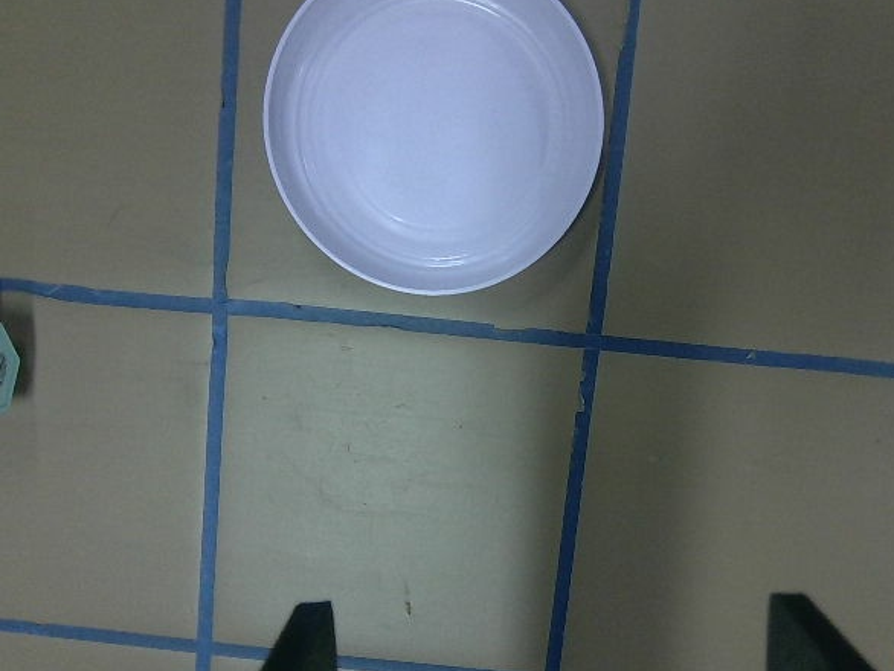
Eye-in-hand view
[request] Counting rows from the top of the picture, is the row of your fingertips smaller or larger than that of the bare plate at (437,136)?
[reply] larger
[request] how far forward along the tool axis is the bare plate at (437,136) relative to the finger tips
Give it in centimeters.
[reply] 29.8
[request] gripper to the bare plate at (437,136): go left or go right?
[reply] left
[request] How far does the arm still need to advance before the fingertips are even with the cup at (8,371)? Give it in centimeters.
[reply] 29.8
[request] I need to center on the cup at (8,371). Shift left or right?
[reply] left
